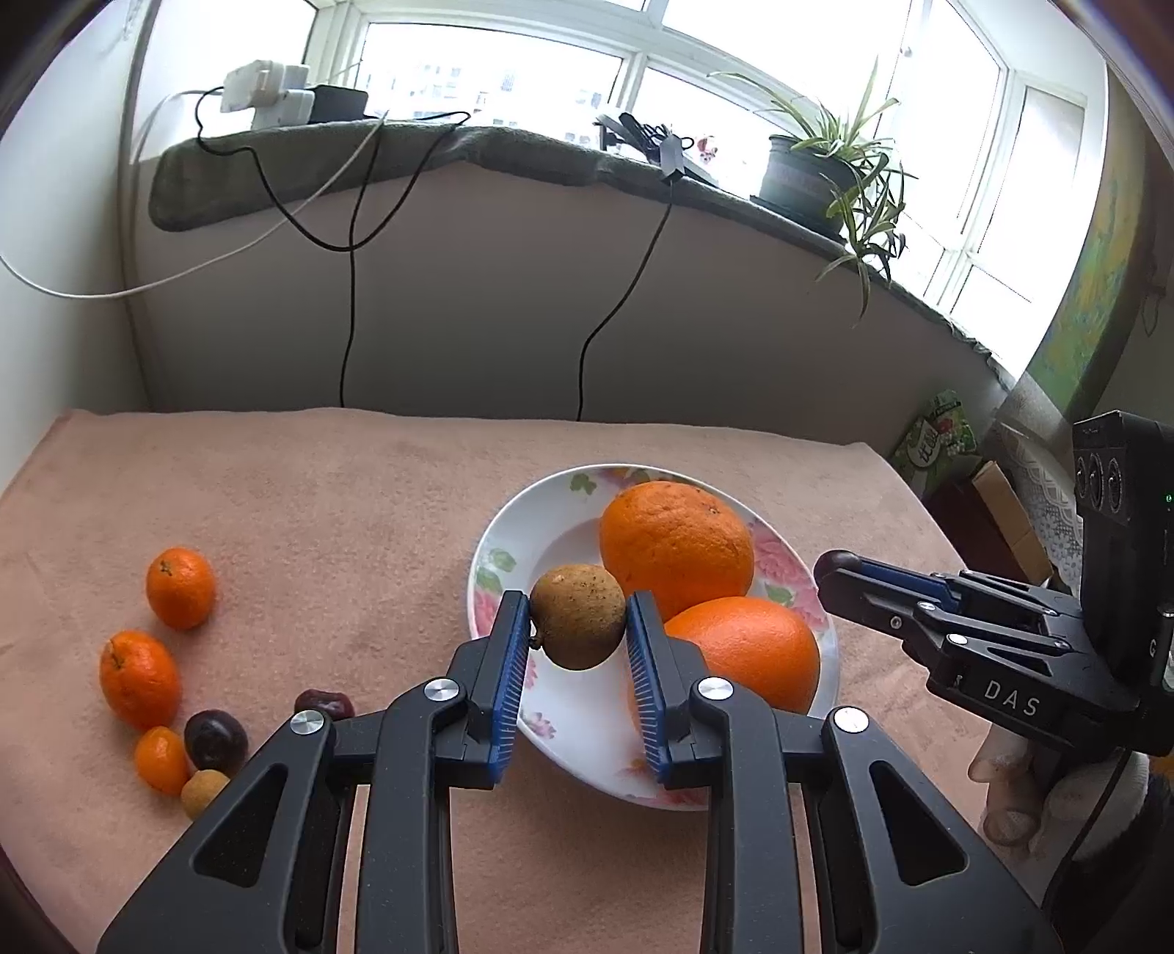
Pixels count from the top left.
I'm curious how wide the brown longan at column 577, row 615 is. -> about 2.4 cm
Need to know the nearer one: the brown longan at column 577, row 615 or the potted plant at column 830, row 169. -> the brown longan
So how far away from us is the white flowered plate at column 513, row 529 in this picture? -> about 20.4 cm
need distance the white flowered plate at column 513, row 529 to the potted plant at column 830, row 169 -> about 51.8 cm
